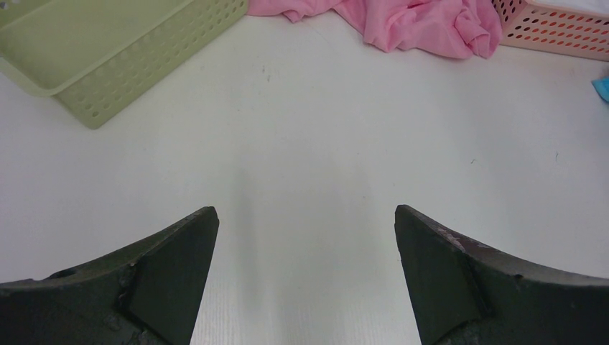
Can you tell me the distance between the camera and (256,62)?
16.68 inches

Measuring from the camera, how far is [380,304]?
32.8 cm

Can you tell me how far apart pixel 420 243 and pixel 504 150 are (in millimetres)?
394

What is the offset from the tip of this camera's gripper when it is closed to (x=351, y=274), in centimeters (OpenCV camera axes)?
(4.7, 9.1, 18.5)

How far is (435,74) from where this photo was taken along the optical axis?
464 mm

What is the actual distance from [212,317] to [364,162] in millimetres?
241

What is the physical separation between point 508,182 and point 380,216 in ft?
0.621

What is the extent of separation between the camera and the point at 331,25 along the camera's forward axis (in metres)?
0.471

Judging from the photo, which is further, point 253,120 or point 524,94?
point 524,94

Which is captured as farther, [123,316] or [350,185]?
[350,185]

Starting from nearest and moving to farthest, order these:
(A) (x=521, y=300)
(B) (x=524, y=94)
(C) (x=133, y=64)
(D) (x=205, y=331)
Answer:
(A) (x=521, y=300) < (D) (x=205, y=331) < (C) (x=133, y=64) < (B) (x=524, y=94)

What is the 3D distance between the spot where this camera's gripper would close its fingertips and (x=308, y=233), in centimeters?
20.1

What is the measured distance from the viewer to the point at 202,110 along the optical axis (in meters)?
0.384

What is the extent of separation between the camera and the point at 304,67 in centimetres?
43.3

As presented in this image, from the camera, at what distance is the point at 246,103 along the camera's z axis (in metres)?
0.397

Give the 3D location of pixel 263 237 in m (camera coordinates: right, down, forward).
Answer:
(-0.050, 0.069, 0.336)

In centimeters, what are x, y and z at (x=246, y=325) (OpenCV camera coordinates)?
(-6.1, 14.8, 30.2)

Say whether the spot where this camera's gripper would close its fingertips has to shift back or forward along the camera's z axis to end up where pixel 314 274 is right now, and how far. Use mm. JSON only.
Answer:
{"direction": "forward", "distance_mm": 180}

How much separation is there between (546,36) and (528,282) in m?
0.593

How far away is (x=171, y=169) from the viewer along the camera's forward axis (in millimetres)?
350

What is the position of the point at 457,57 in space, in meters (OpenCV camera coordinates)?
(0.226, -0.177, 0.472)

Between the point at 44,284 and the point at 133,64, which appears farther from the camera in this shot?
the point at 133,64

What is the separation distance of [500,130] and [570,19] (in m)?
0.203

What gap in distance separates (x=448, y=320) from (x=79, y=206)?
14.28 inches

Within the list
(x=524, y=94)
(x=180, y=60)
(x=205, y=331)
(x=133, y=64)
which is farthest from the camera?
(x=524, y=94)

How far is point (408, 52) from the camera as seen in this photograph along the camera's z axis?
1.552 ft

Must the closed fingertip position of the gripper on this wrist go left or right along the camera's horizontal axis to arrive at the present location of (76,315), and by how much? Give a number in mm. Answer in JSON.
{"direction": "left", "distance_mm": 42}
